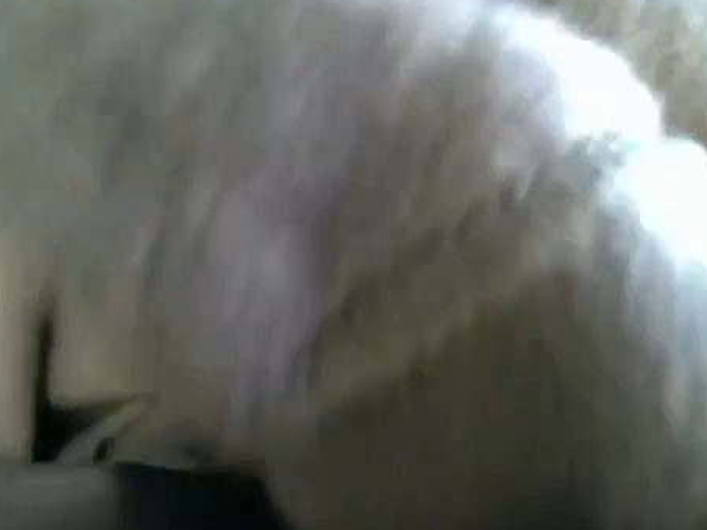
Input: Depth of the surface at (621, 426) from the viewer in inches? Roughly is fine. Reply in plain English.
Output: The picture puts the surface at (621, 426) at a depth of 3 inches.
Input: Estimate how far from the lens the surface at (629, 416) is. [inches] Roughly is fine. Reply in plain English.
Output: As far as I can tell, the surface at (629, 416) is 3 inches from the camera.
Input: Where along the depth axis is the surface at (381, 491), counting from the camera in inches? Roughly is fine. Reply in plain English.
Output: From the lens, the surface at (381, 491) is about 3 inches away.
Input: Work out how far the surface at (373, 462) is from the camera's viewpoint. [inches] Roughly is fine. Reply in plain English.
Output: The surface at (373, 462) lies at roughly 3 inches from the camera.
Input: Quick one: depth of the surface at (384, 455) in inches? Roughly is fine. Reply in plain English.
Output: Looking through the camera, the surface at (384, 455) is about 3 inches away.
Input: Is the camera more than 2 inches away from the surface at (603, 451)?
Output: yes
Input: Work out how far the surface at (387, 451) is from the camera's viewpoint. [inches] Roughly is fine. Reply in plain English.
Output: Seen from the camera, the surface at (387, 451) lies at a depth of 3 inches.
